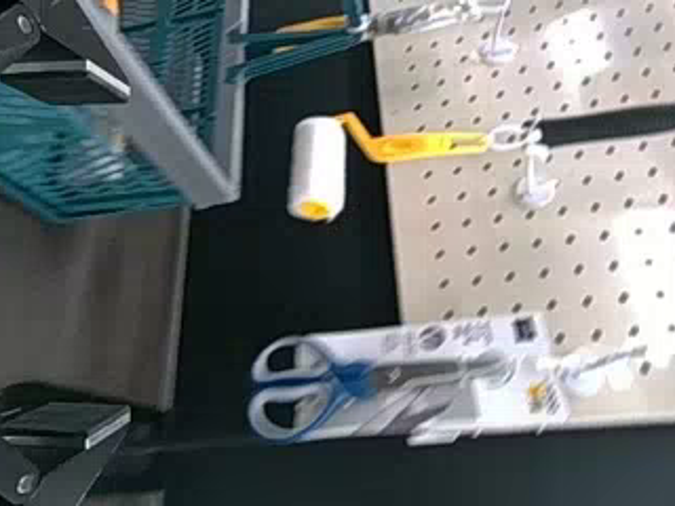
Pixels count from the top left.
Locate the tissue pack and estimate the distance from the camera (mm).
I can't see the tissue pack here.

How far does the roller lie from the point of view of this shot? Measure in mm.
The depth is 372 mm.

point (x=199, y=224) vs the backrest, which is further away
I don't see the backrest anywhere in the frame.

